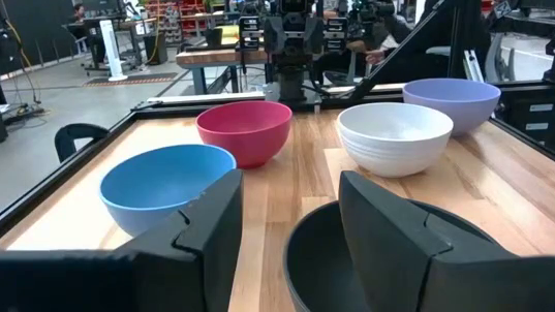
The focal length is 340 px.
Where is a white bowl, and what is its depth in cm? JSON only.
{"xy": [378, 129], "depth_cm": 52.8}
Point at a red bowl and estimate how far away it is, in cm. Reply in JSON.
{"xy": [249, 141], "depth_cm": 46.6}
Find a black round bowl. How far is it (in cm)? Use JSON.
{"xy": [320, 275], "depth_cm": 26.1}
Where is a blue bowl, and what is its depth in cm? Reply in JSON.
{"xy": [164, 177], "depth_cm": 42.9}
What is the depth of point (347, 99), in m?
0.751
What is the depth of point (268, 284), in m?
0.306
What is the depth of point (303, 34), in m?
0.602
